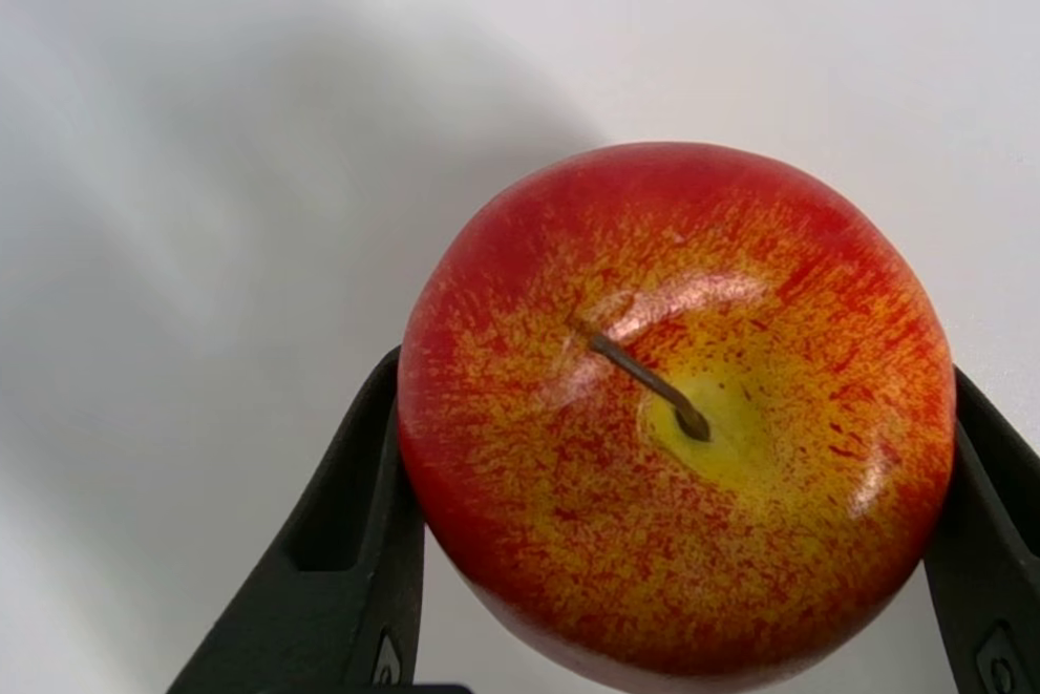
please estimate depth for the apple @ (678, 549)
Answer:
about 3.0 inches
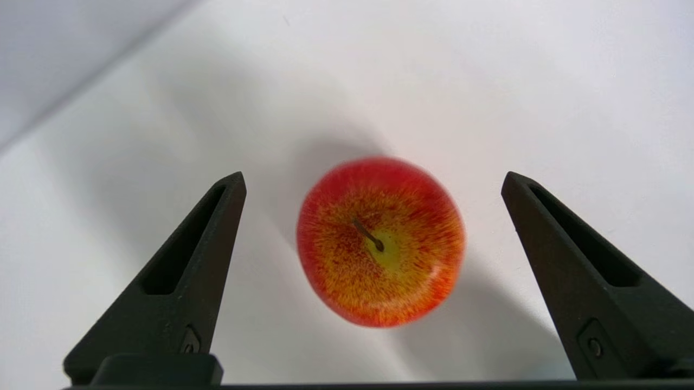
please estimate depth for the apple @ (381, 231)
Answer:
about 6.0 inches
